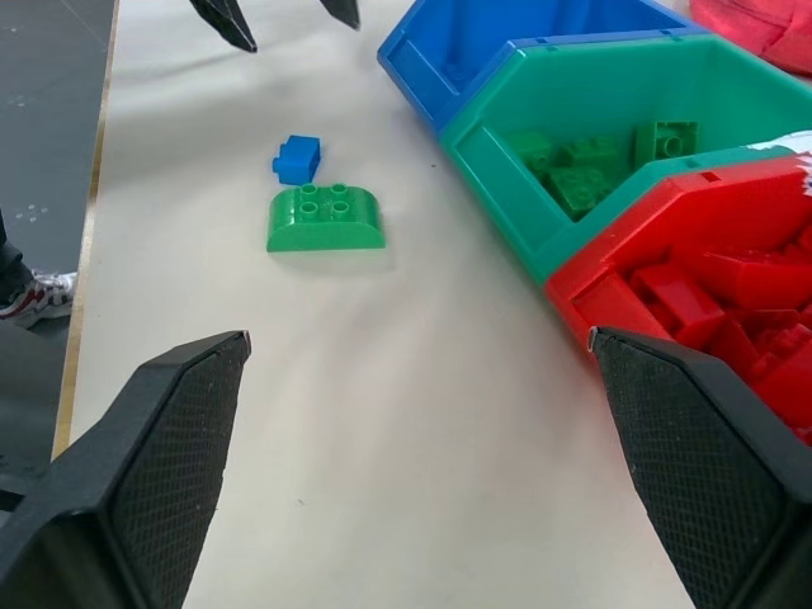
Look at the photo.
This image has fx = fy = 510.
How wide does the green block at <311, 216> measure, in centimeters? 3.4 centimeters
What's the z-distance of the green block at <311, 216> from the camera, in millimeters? 252 millimeters
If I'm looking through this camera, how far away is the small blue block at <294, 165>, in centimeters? 28.9 centimeters
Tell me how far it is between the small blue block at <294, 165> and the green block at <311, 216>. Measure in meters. 0.054 meters
